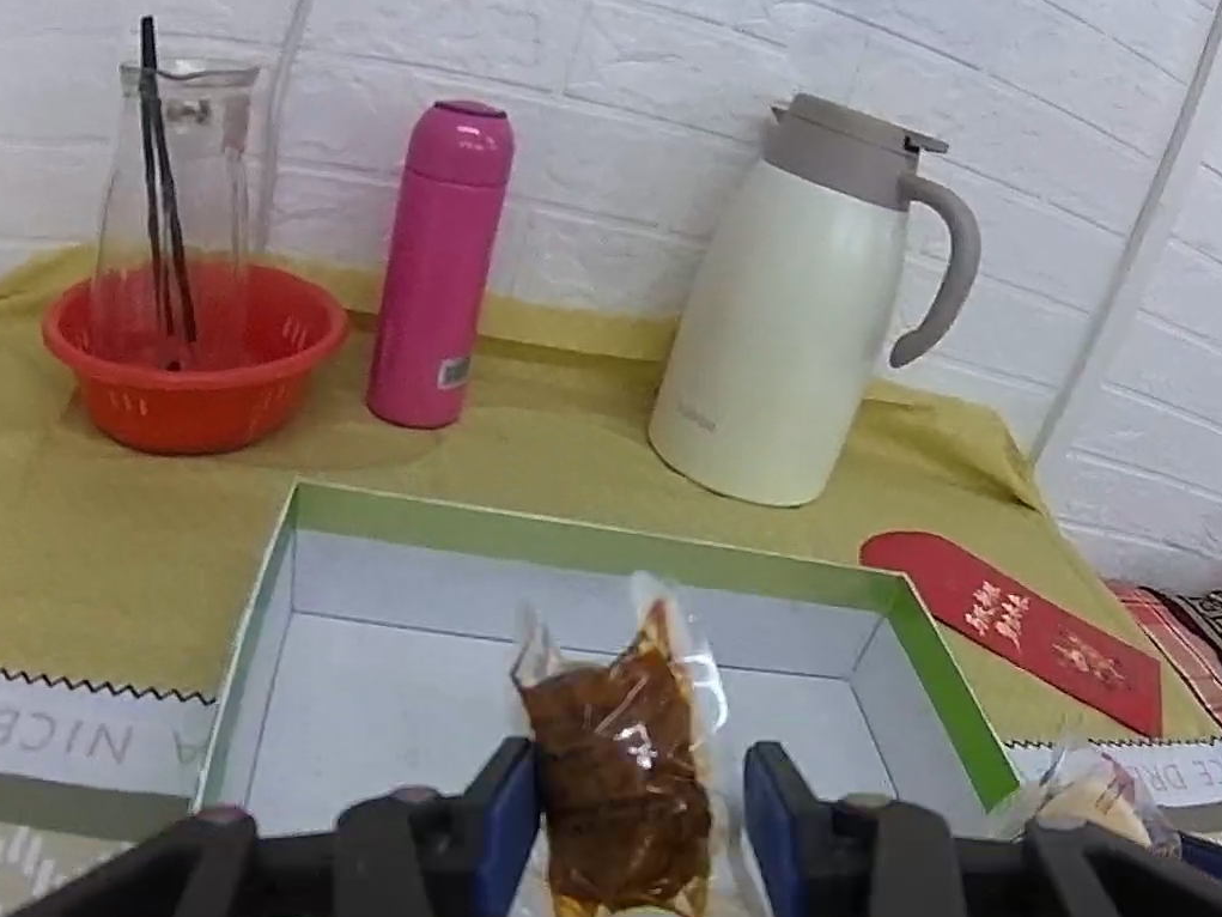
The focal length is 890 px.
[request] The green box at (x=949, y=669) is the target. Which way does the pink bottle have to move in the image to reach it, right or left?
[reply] right
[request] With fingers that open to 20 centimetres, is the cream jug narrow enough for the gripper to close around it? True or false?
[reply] true
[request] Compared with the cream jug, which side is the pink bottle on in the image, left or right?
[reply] left
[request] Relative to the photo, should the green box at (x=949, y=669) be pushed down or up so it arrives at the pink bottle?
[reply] up
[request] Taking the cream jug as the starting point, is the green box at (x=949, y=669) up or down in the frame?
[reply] down
